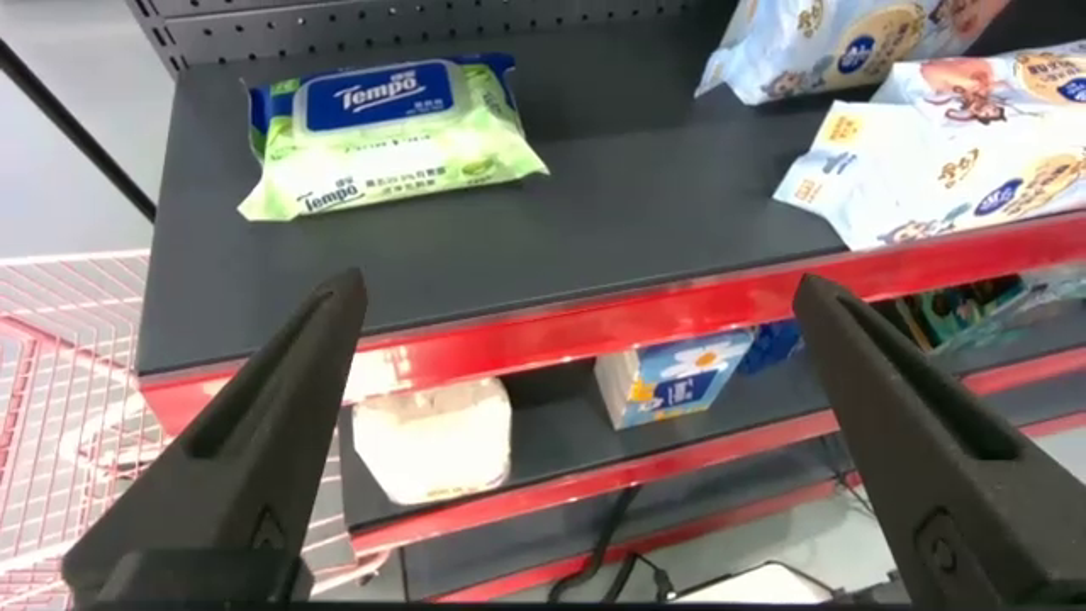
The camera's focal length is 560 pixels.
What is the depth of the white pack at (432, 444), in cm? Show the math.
Actual size ≈ 15.7 cm
Edges: (360, 457), (509, 431)
Size in the image = √((509 - 360)² + (457 - 431)²) = 151 px
Distance = focal length × actual size / size in the image = 560 × 15.7 / 151 = 58.2 cm
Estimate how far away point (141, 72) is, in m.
1.853
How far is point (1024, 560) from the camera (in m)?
0.067
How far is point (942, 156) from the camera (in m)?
0.315
